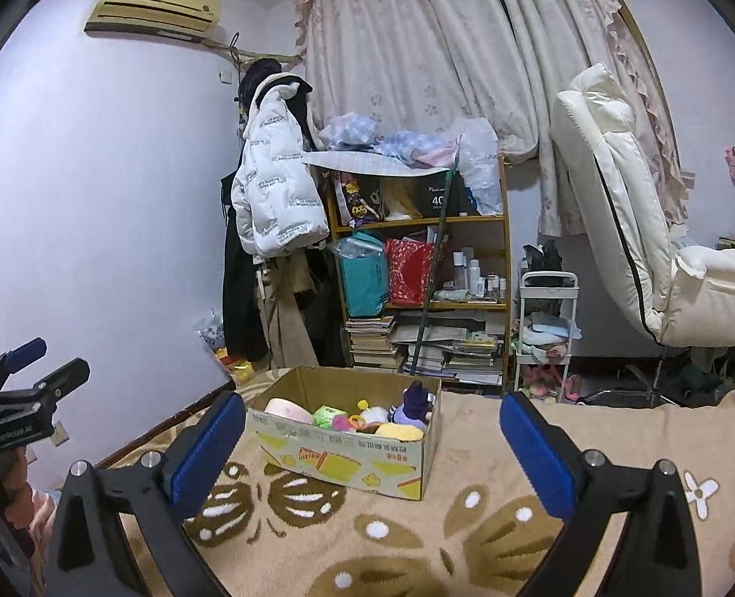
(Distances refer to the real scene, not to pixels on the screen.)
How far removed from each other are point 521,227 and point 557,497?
131.1 cm

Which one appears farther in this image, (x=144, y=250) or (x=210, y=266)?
(x=210, y=266)

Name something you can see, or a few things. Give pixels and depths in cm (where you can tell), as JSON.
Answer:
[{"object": "air conditioner", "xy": [153, 12]}, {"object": "white puffer jacket", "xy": [275, 201], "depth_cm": 93.9}, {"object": "pink roll", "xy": [289, 410], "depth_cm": 39.4}, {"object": "wooden shelf", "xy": [467, 306], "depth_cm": 109.1}, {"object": "open cardboard box", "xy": [345, 454], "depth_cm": 33.2}, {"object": "green packet", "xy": [328, 414]}]

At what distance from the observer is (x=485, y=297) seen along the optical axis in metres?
1.120

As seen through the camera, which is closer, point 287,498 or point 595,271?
point 287,498

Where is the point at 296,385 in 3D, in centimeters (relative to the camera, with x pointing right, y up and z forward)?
(-12.2, -14.8, 49.6)

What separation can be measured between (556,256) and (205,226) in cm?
145.2

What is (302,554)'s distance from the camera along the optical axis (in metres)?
0.256

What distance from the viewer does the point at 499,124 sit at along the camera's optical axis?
3.349 feet

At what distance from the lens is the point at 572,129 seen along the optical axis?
1.884ft

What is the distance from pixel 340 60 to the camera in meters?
1.197

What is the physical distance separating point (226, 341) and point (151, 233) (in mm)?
591

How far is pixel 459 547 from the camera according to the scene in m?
0.245

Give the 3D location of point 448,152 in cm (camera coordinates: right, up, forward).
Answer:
(28.9, 53.1, 97.9)

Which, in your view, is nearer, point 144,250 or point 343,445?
point 343,445

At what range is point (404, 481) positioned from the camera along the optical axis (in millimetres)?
318

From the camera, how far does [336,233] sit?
1216 mm

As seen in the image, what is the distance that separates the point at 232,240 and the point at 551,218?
50.83 inches
